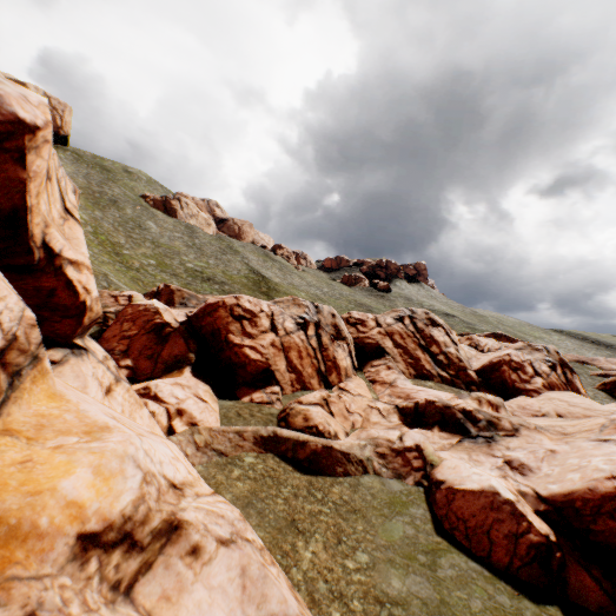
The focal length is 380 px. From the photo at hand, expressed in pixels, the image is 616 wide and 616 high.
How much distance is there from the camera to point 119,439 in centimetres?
951

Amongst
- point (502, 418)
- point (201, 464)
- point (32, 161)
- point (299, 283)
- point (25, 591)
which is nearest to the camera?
point (25, 591)

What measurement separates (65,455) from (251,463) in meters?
12.4

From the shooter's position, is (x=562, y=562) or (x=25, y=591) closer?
(x=25, y=591)

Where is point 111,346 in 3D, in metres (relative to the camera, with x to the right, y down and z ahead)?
(-13.50, 2.75, 26.98)

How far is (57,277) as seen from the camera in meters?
13.7

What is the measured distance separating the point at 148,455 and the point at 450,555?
44.8 feet

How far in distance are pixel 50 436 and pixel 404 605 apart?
12.8 m

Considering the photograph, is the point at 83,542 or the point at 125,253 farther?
the point at 125,253

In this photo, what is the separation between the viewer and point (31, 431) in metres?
9.02

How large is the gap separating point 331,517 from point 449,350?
1146 inches

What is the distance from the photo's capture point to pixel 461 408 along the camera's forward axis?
88.2 feet

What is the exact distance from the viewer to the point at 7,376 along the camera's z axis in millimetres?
9415

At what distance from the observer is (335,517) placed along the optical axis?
55.5ft

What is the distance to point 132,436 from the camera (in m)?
9.73

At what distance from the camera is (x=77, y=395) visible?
1146 centimetres

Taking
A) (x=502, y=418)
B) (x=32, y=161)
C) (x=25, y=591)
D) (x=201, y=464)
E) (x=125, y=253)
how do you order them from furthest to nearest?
(x=125, y=253)
(x=502, y=418)
(x=201, y=464)
(x=32, y=161)
(x=25, y=591)

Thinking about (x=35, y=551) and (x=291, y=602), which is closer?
(x=35, y=551)

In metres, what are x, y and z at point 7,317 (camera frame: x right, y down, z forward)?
(-7.46, 0.26, 9.92)

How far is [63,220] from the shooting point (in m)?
16.2

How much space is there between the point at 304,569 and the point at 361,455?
798cm

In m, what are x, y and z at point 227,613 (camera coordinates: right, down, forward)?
(-1.73, 6.73, 8.34)

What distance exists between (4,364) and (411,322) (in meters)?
38.8
